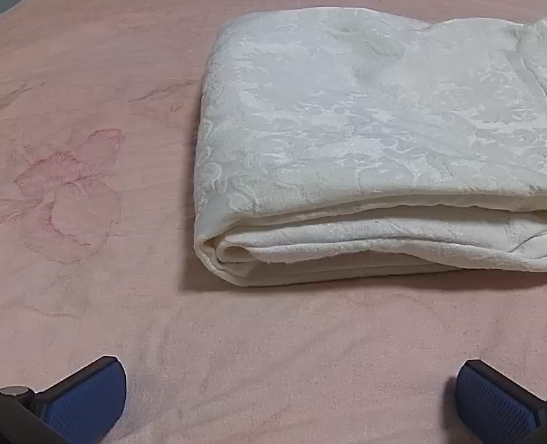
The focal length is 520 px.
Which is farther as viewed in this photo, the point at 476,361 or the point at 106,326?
the point at 106,326

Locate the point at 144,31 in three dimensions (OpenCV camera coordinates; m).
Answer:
(-0.117, -0.172, 0.437)

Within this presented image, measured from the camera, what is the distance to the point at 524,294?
0.18 metres

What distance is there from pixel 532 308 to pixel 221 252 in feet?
0.39

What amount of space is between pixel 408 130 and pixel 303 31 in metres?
0.12

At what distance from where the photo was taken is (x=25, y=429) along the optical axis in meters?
0.08

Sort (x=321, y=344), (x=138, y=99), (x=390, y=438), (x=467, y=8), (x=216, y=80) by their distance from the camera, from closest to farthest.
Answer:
1. (x=390, y=438)
2. (x=321, y=344)
3. (x=216, y=80)
4. (x=138, y=99)
5. (x=467, y=8)

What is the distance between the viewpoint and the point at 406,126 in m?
0.23

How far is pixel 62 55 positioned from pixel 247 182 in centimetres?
30.8

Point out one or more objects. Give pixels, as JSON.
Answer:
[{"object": "cream pants", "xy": [442, 141]}]

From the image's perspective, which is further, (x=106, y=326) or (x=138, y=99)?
(x=138, y=99)

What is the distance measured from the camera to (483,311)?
7.05 inches

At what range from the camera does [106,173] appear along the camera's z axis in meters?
0.26

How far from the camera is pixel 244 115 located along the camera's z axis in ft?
0.74

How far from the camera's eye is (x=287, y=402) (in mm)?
154

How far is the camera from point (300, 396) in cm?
15.5

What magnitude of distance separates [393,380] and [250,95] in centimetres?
14.9

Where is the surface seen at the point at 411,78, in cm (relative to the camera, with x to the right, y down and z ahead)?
(8.0, -8.4, 28.8)
